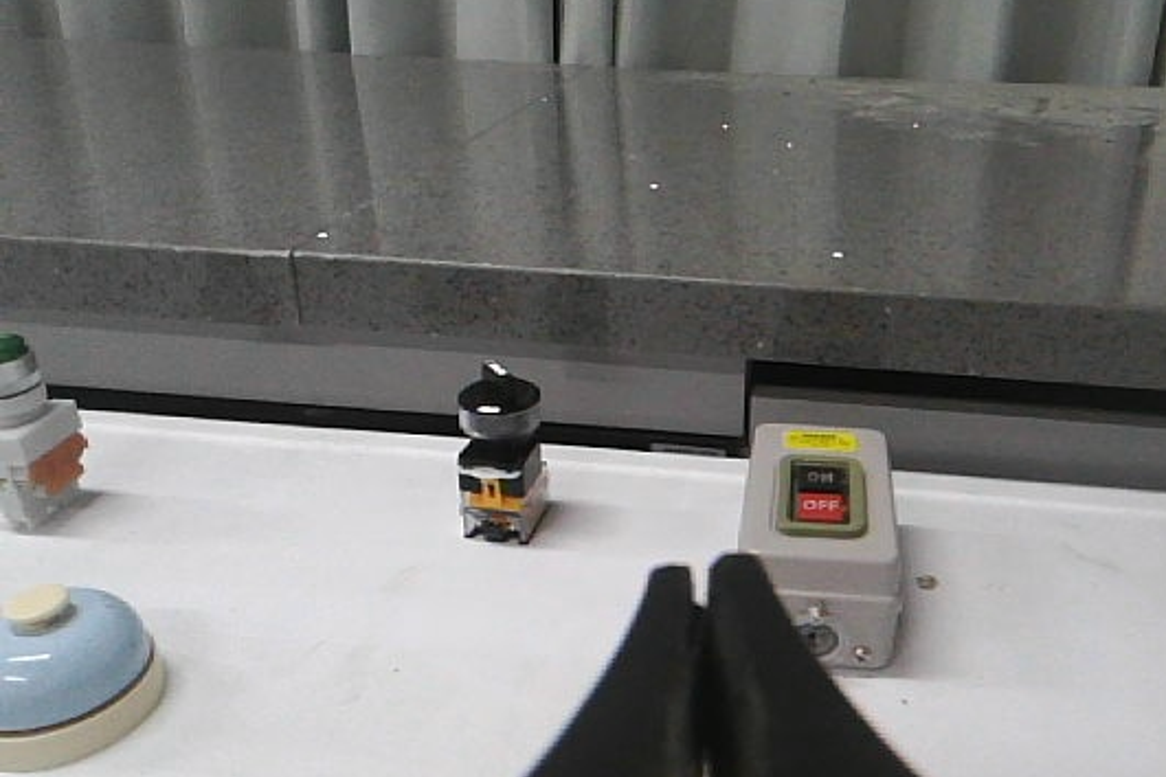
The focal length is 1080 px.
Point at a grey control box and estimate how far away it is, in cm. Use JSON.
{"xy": [817, 510], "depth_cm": 39.8}
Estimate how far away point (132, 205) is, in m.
0.59
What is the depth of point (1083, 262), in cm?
52.9
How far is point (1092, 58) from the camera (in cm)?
103.9
